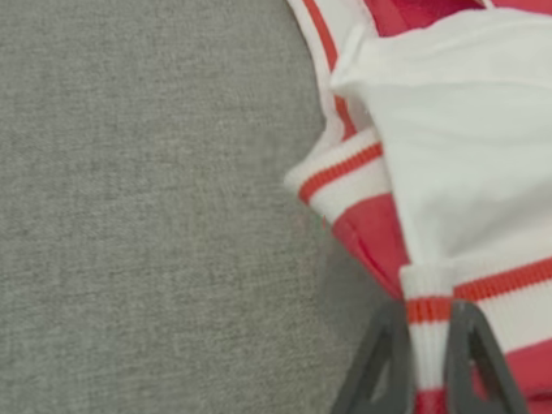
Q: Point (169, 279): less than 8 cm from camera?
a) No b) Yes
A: a) No
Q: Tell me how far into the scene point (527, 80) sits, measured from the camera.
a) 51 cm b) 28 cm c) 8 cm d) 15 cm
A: d) 15 cm
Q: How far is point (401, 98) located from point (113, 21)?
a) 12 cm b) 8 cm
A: a) 12 cm
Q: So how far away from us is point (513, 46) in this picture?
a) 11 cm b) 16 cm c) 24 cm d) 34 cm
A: b) 16 cm
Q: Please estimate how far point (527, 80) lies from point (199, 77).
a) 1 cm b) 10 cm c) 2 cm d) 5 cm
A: b) 10 cm
